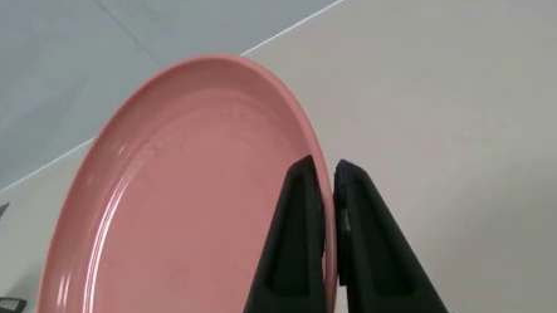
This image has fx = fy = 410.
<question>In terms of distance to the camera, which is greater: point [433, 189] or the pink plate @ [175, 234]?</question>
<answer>Point [433, 189]</answer>
